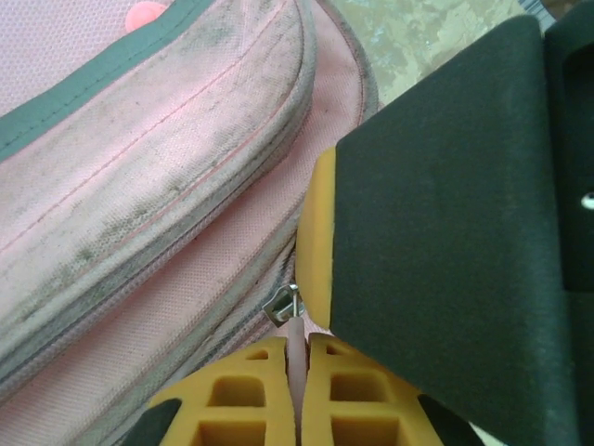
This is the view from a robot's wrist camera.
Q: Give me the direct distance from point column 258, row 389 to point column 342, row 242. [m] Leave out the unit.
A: 0.034
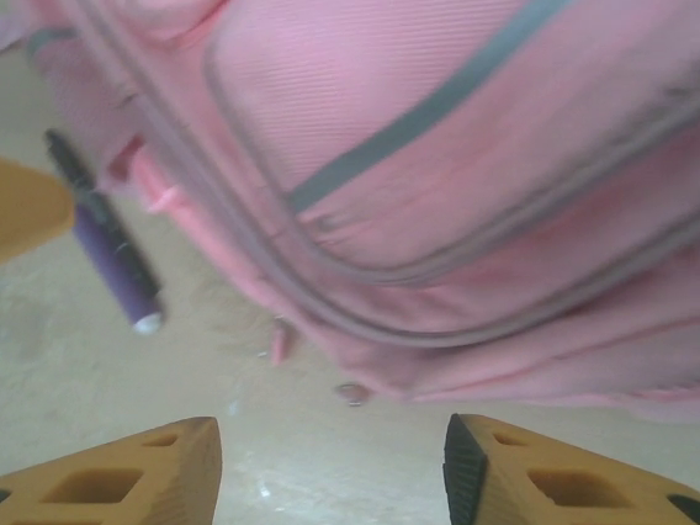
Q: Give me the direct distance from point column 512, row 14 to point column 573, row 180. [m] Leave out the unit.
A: 0.055
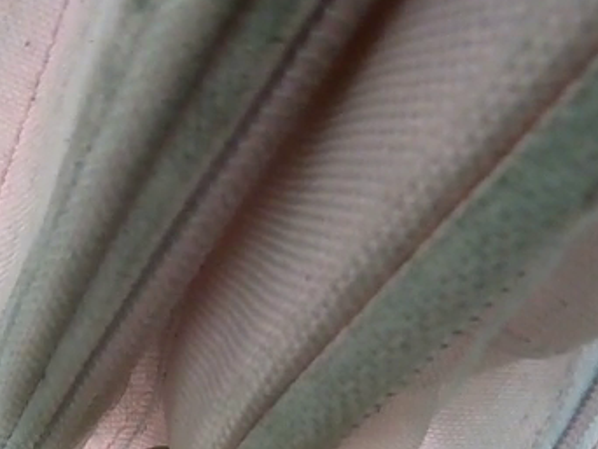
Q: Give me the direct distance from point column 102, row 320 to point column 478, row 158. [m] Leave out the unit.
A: 0.045
